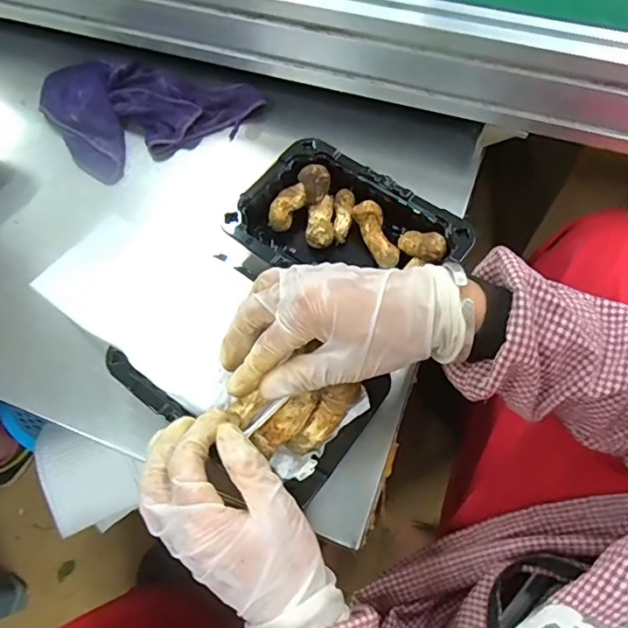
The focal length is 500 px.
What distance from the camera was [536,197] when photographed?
3.128 ft

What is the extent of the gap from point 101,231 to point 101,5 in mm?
231

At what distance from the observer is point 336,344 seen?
290 mm

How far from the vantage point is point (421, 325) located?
28.5 centimetres

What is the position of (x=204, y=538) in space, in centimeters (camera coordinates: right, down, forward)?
(-5.9, 12.1, 27.2)

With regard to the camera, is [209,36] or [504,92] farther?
[209,36]

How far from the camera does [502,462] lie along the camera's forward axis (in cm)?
44.2

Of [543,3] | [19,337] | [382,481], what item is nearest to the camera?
[382,481]

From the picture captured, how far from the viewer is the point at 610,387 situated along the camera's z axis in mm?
294

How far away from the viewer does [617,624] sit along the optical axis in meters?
0.226

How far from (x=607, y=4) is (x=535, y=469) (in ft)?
1.993

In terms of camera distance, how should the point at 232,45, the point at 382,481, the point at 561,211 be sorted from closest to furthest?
the point at 382,481, the point at 232,45, the point at 561,211

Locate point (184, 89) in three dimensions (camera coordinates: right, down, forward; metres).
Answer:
(-0.136, -0.236, 0.528)

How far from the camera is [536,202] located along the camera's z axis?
96.0 cm

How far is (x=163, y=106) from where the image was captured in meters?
0.510

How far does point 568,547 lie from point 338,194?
330 mm

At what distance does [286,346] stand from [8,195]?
0.365m

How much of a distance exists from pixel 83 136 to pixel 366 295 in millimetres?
382

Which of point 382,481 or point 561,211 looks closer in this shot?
point 382,481

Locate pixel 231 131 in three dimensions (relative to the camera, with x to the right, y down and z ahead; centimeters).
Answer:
(-8.4, -18.6, 51.2)

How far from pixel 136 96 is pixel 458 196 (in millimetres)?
346

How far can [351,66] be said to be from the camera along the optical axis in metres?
0.460

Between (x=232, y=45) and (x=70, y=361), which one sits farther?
(x=232, y=45)
